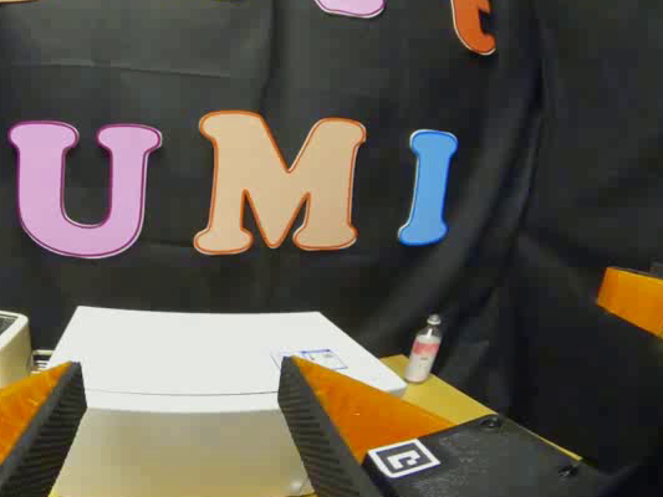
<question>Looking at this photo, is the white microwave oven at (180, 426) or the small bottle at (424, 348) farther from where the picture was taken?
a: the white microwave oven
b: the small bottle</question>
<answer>b</answer>
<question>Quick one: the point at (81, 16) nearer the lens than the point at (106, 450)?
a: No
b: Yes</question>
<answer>a</answer>
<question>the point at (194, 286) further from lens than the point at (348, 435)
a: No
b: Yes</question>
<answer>b</answer>
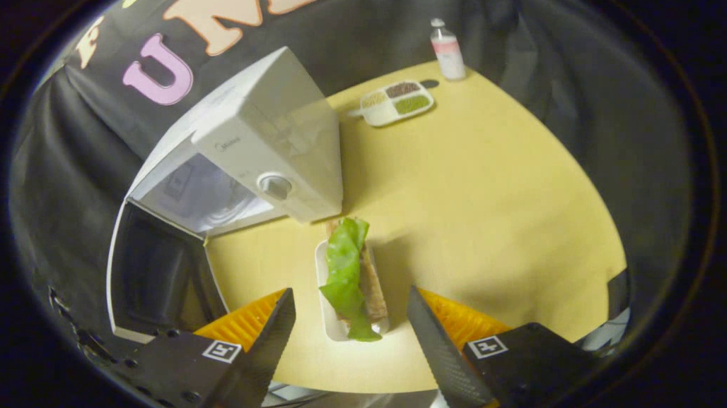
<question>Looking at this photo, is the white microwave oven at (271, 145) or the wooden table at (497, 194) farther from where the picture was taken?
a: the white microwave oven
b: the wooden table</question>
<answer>b</answer>
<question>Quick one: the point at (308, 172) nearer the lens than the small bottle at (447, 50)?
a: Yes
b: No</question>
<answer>a</answer>
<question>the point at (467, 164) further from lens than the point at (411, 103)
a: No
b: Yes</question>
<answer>a</answer>
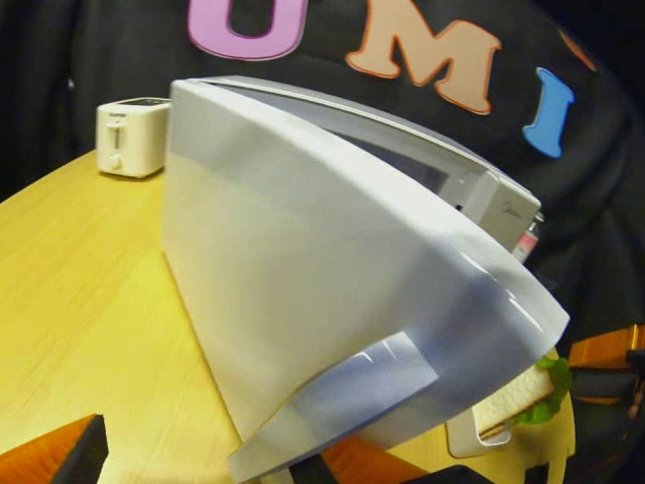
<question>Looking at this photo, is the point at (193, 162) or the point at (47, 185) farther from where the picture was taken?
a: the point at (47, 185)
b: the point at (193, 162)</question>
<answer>a</answer>
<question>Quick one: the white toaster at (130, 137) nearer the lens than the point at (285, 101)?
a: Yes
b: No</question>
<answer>b</answer>
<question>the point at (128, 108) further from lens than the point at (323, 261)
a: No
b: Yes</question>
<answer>b</answer>
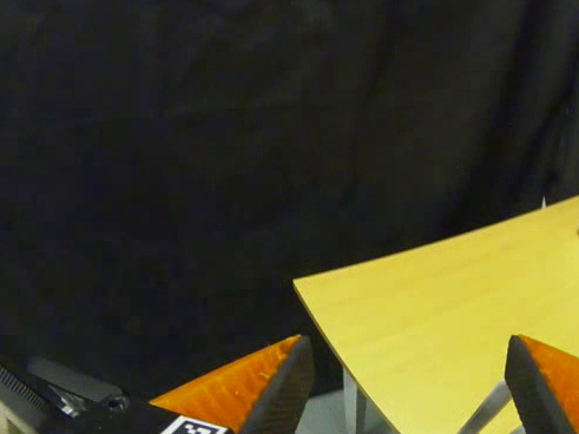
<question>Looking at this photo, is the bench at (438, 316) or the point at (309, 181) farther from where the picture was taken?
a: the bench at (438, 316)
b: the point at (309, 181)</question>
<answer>b</answer>
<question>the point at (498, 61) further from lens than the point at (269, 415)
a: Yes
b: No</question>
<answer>a</answer>
